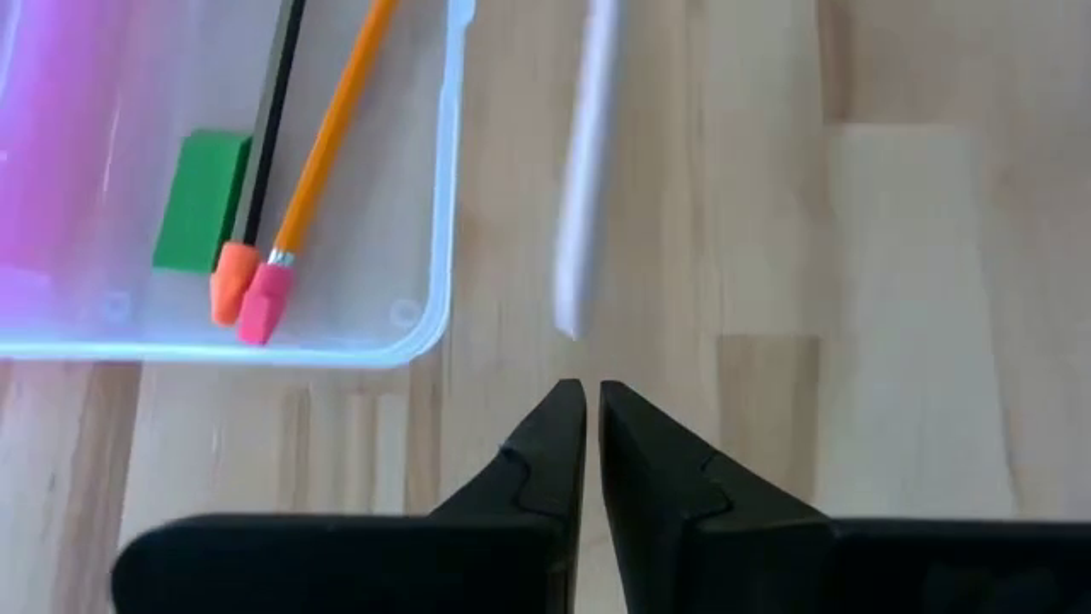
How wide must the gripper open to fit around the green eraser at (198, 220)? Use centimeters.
2.1 centimeters
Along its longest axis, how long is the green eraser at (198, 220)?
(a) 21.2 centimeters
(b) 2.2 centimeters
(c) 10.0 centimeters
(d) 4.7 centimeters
d
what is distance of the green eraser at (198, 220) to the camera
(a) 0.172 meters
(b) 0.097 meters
a
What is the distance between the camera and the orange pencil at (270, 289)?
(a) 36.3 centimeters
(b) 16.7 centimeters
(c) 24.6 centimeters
b
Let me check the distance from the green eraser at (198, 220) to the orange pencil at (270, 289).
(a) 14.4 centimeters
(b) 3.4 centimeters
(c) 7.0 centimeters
b
